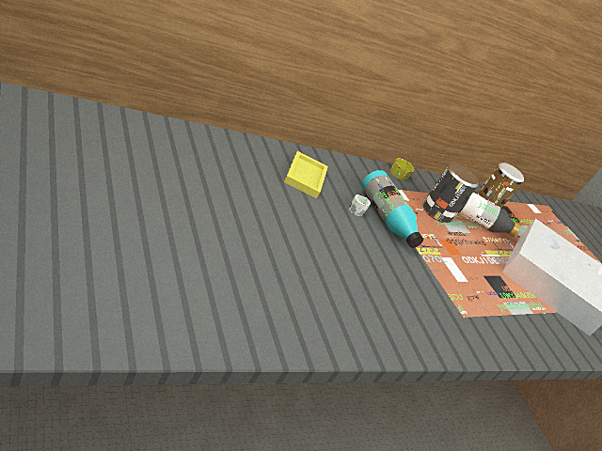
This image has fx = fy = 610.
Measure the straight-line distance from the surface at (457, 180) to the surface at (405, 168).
7 inches
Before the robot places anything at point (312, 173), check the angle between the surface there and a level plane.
0 deg
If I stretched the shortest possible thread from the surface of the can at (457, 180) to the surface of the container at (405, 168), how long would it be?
3 inches
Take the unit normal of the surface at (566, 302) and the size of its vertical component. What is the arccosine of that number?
90 deg
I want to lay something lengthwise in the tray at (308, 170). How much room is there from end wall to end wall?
4 inches
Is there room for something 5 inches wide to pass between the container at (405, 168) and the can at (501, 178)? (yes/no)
yes
